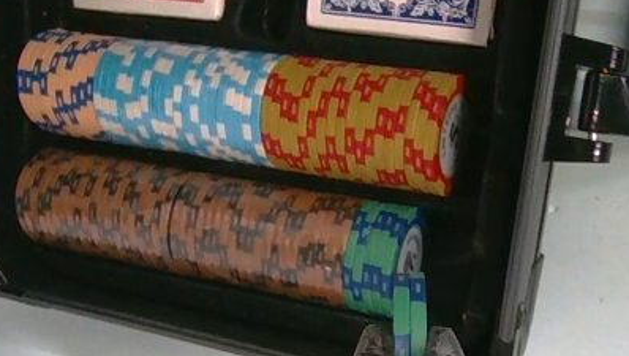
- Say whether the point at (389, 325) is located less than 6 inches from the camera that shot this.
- no
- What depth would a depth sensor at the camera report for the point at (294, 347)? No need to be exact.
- about 9 inches
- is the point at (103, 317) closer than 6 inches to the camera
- no
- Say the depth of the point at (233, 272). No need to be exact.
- about 10 inches
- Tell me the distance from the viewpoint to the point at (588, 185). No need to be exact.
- about 9 inches
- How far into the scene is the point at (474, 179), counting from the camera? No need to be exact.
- about 9 inches
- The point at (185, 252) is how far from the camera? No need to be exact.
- about 10 inches
